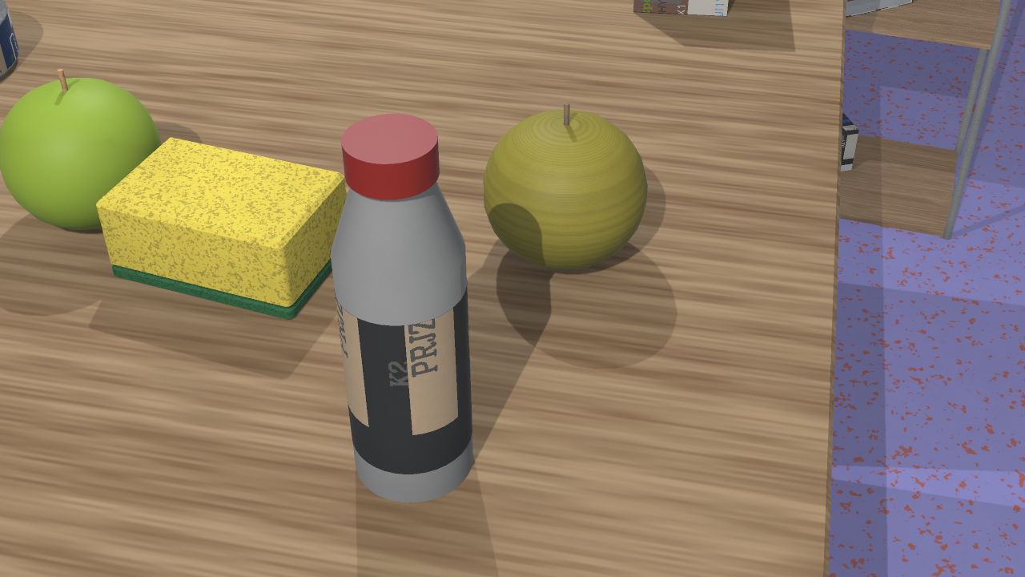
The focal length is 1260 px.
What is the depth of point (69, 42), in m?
0.75
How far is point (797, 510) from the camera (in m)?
0.46
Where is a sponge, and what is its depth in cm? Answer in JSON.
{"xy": [224, 226], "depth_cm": 52.8}
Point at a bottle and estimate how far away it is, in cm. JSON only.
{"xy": [403, 312], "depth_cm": 40.5}
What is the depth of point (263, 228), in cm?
52.7
